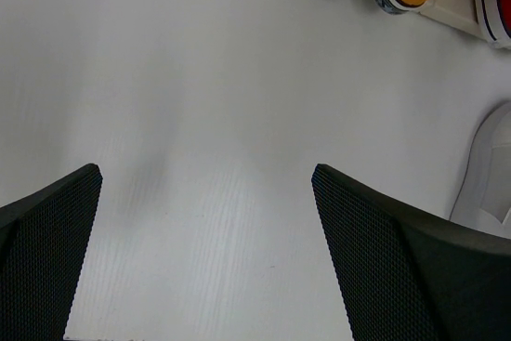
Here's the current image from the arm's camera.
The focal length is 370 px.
Relative to the white sneaker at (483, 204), does the gripper go away from or toward it when sliding slightly left in the camera's view?
a) away from
b) toward
=> a
If the white sneaker is the target, which direction of camera turn would correct the aim, left or right?
a) left
b) right
=> b
